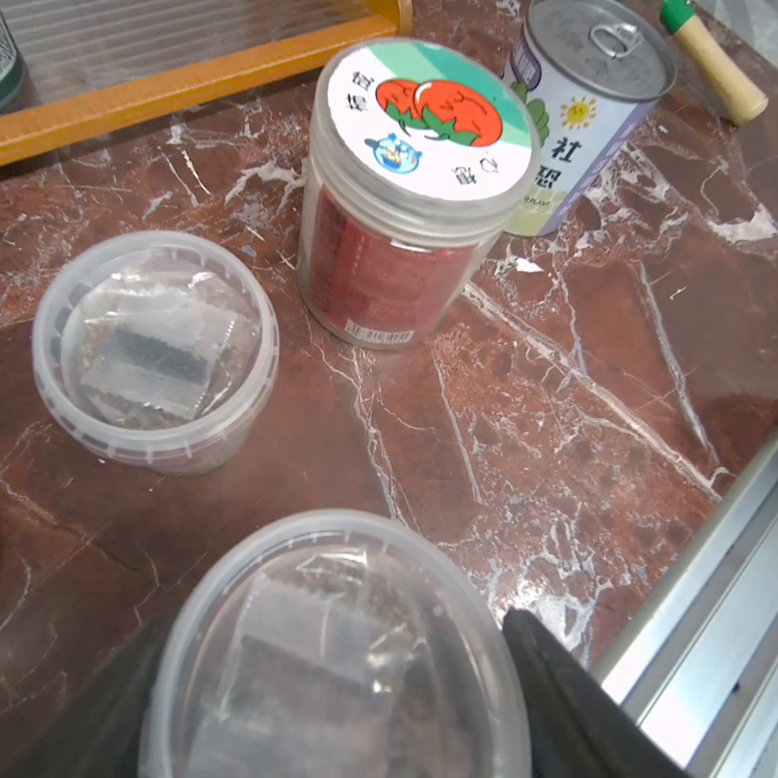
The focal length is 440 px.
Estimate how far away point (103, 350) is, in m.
0.128
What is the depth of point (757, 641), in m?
0.193
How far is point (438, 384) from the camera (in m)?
0.214
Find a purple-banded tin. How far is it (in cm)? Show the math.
Pixel: (591, 66)
Edge pixels: (504, 68), (612, 154)
Size in the image = √((612 - 504)² + (154 - 68)²) = 138 px
Actual size ≈ 6.6 cm
Depth = focal length × actual size / size in the image = 440 × 6.6 / 138 = 21.0 cm
